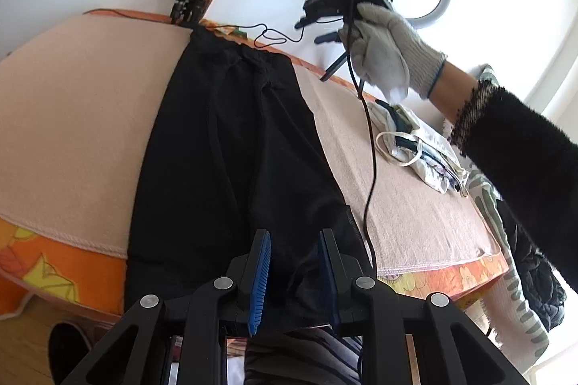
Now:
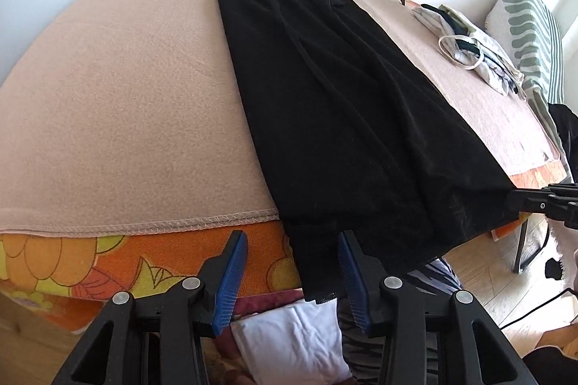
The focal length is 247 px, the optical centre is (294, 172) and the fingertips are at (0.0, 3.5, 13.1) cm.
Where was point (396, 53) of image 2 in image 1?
[309, 141]
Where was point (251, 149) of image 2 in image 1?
[131, 197]
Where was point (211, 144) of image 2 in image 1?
[111, 188]
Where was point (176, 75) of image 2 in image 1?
[111, 121]
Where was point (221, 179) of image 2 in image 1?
[108, 216]
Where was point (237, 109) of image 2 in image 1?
[140, 166]
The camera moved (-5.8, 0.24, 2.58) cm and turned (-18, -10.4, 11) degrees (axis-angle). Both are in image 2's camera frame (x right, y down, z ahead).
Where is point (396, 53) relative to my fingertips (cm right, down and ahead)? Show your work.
Same point in image 1: (309, 141)
Lens distortion: too large to triangulate
Depth ≈ 26.1 cm
Right of the camera ≈ 12.7 cm
Down from the camera ≈ -14.8 cm
Offset = (right, down, depth) − fingertips = (12.7, -14.8, 26.1) − (0.0, 3.5, 13.1) = (12.7, -18.3, 13.0) cm
Is that point where the fingertips would close? no
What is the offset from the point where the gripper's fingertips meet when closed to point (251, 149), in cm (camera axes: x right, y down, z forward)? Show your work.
Same point in image 1: (131, 197)
Lens distortion: too large to triangulate
Depth ≈ 15.9 cm
Right of the camera = (x − centre x) × depth ÷ focal length = (251 − 294) × 15.9 ÷ 247 = -2.8 cm
Down from the camera = (y − centre y) × depth ÷ focal length = (149 − 172) × 15.9 ÷ 247 = -1.5 cm
Offset = (right, down, depth) − fingertips = (-2.8, -1.5, 15.9) − (0.0, 3.5, 13.1) = (-2.8, -5.0, 2.8) cm
Is that point where the fingertips would close? no
